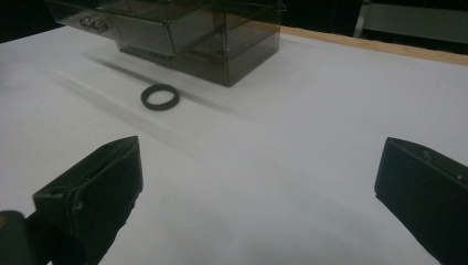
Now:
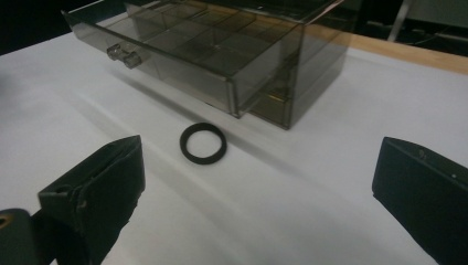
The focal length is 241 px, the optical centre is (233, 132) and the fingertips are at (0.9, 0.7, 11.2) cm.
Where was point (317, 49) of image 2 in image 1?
[243, 20]
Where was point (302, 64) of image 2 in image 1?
[230, 29]
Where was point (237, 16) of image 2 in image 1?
out of view
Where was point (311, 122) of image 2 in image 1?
[250, 82]
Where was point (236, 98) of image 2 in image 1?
[171, 40]
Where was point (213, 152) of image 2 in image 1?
[167, 100]
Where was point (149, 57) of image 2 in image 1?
[113, 24]
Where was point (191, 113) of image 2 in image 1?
[152, 80]
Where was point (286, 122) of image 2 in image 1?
[226, 79]
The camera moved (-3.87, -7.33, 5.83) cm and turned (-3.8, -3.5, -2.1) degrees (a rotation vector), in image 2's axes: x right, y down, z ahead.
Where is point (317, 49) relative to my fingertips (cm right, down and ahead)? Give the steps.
In image 1: (243, 20)
Lens distortion: small
Corrected for the turn = (243, 20) rotated by (3.8, 3.5, 2.1) degrees = (263, 0)
Parallax in x = 263 - 317 = -54 px
Pixels from centre = 263 - 233 = 30 px
Depth = (focal length * move right - pixels from centre * move ahead) / parallax = (241 * (-3.87) - 30 * 5.83) / (-54) = (-932.67 - 174.9) / (-54) = -1107.57 / (-54) = 20.5 cm
Right of the camera = (x - centre x) * depth / focal length = (317 - 233) * 20.5 / 241 = 7.1 cm
Down from the camera = (y - centre y) * depth / focal length = (49 - 132) * 20.5 / 241 = -7.1 cm
Offset = (right, down, depth) - fingertips = (7.1, -7.1, 20.5) - (0.9, 0.7, 11.2) = (6.2, -7.8, 9.3) cm
Between the fingers? no
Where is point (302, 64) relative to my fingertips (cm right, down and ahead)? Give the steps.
In image 1: (230, 29)
Lens distortion: small
Corrected for the turn = (230, 29) rotated by (3.8, 3.5, 2.1) degrees = (249, 10)
Parallax in y = 10 - 64 = -54 px
Pixels from centre = 10 - 132 = -122 px
Depth = (focal length * move down - pixels from centre * move ahead) / parallax = (241 * (-7.33) - (-122) * 5.83) / (-54) = (-1766.53 - (-711.26)) / (-54) = -1055.27 / (-54) = 19.5 cm
Right of the camera = (x - centre x) * depth / focal length = (302 - 233) * 19.5 / 241 = 5.6 cm
Down from the camera = (y - centre y) * depth / focal length = (64 - 132) * 19.5 / 241 = -5.5 cm
Offset = (right, down, depth) - fingertips = (5.6, -5.5, 19.5) - (0.9, 0.7, 11.2) = (4.7, -6.2, 8.3) cm
Between the fingers? no
